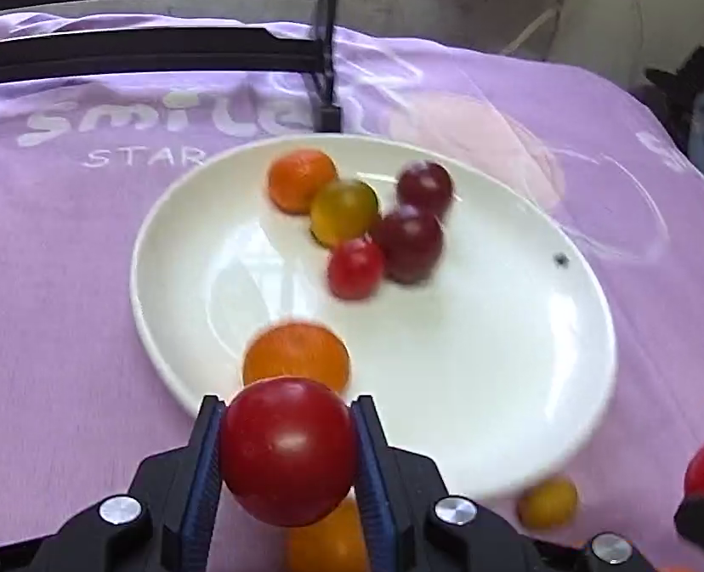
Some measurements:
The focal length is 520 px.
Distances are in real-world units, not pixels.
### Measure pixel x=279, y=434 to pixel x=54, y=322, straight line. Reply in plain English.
About 19.2 centimeters, straight-line.

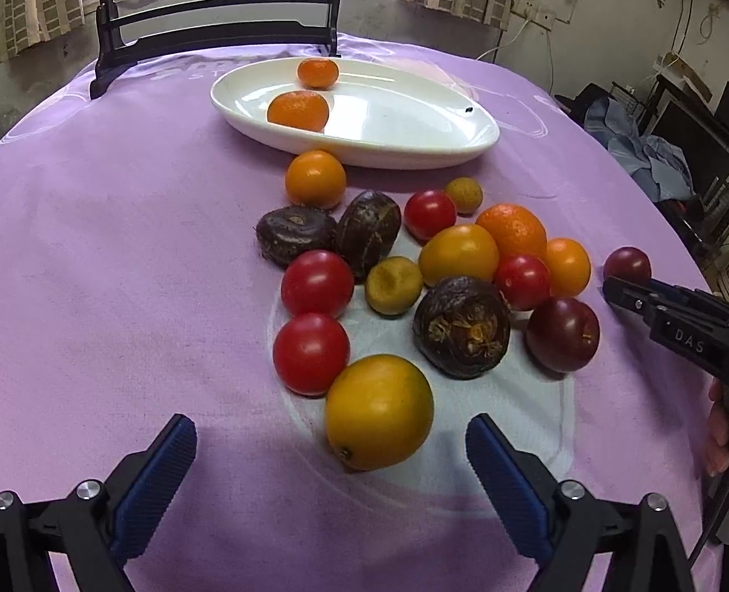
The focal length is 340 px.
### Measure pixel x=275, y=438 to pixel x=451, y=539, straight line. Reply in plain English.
About 8.0 centimeters, straight-line.

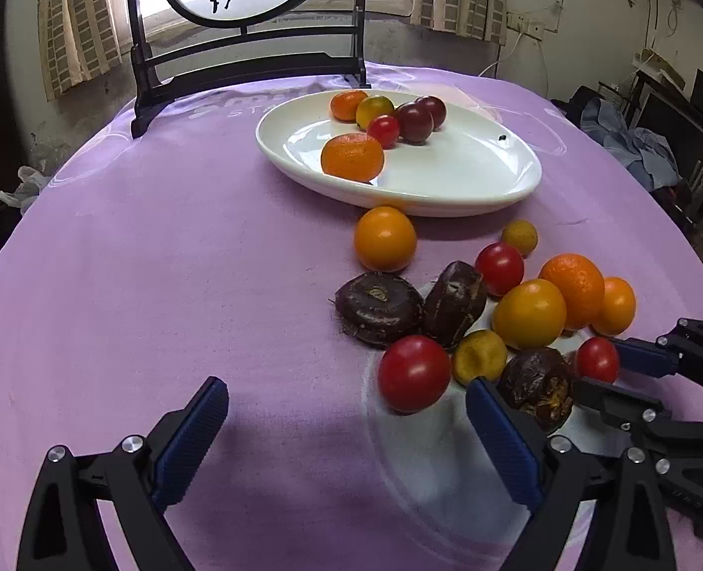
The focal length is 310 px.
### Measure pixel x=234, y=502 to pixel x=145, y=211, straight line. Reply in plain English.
About 22.4 centimeters, straight-line.

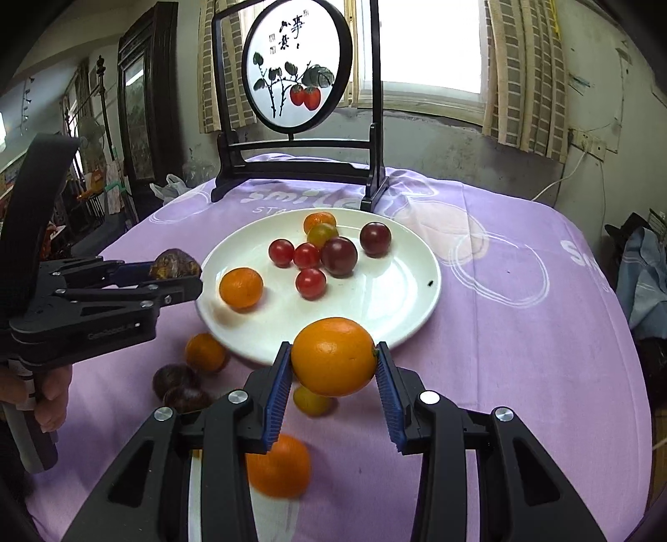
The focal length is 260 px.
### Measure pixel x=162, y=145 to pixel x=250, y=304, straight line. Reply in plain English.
About 153.4 centimeters, straight-line.

